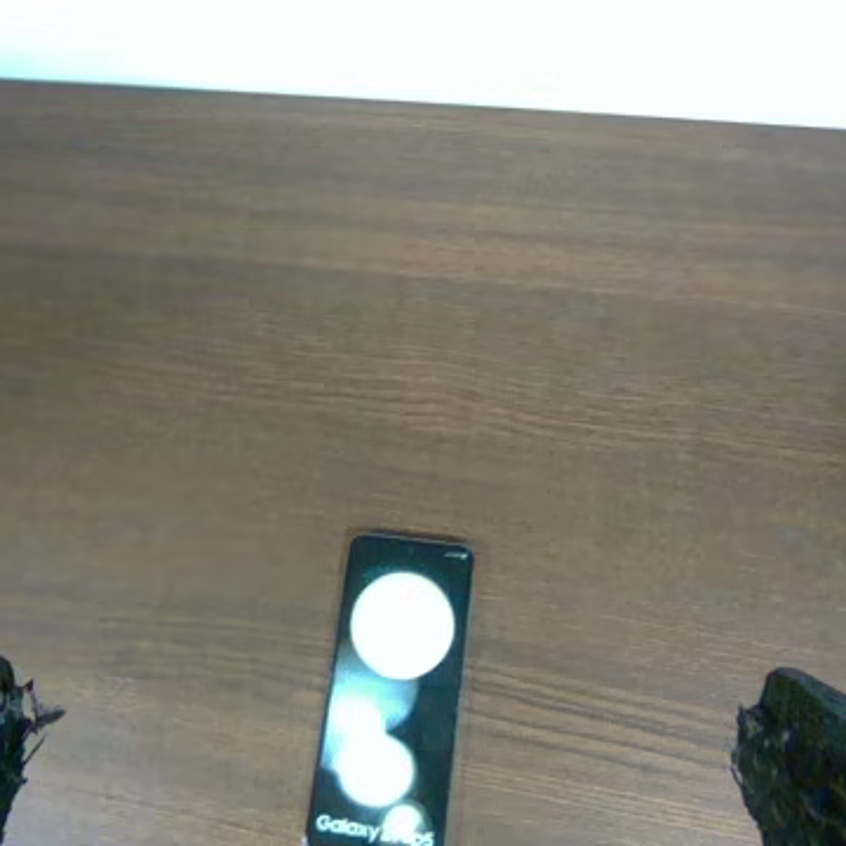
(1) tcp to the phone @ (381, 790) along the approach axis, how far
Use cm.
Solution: ~20.5 cm
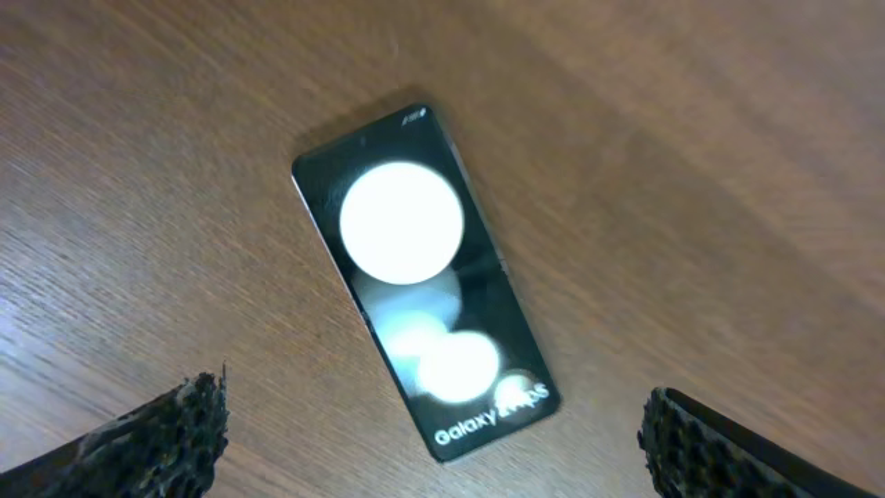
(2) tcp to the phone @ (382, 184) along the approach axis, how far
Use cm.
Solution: ~12.6 cm
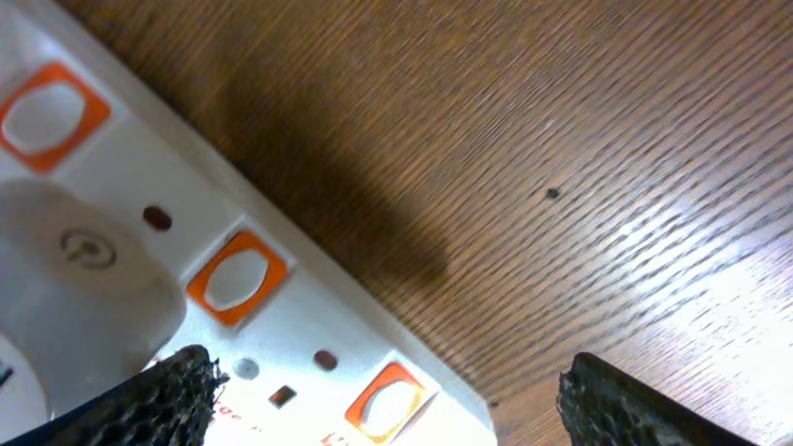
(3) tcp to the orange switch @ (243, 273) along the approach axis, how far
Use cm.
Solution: ~1.5 cm
